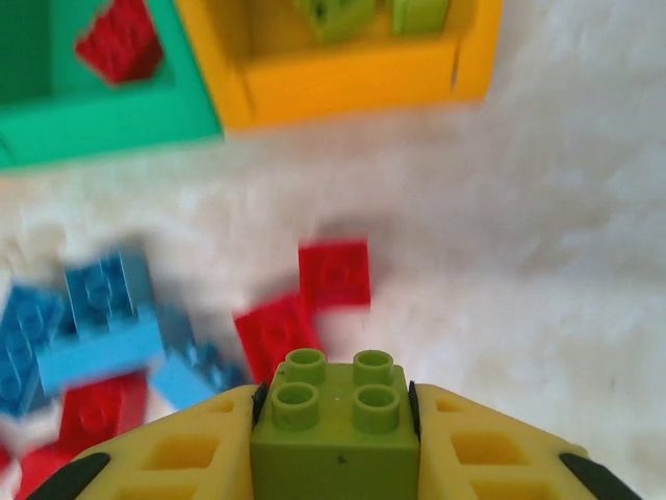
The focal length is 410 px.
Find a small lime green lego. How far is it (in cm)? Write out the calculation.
Pixel: (414, 16)
Opposite edges: (392, 17), (444, 17)
Apparent size = 444 - 392 = 52 px
Physical size ≈ 2.4 cm
Depth = focal length · physical size / apparent size = 410 · 2.4 / 52 = 18.9 cm
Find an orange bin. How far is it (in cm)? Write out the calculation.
Pixel: (269, 75)
Opposite edges: (200, 65), (492, 65)
Apparent size = 492 - 200 = 292 px
Physical size ≈ 12.0 cm
Depth = focal length · physical size / apparent size = 410 · 12.0 / 292 = 16.8 cm
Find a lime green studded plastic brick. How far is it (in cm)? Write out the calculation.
Pixel: (334, 436)
Opposite edges: (257, 424), (412, 424)
Apparent size = 412 - 257 = 155 px
Physical size ≈ 2.9 cm
Depth = focal length · physical size / apparent size = 410 · 2.9 / 155 = 7.7 cm
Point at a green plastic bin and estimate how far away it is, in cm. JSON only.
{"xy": [60, 114], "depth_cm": 18.6}
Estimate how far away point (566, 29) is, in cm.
20.6
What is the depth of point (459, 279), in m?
0.20
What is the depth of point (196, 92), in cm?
17.3
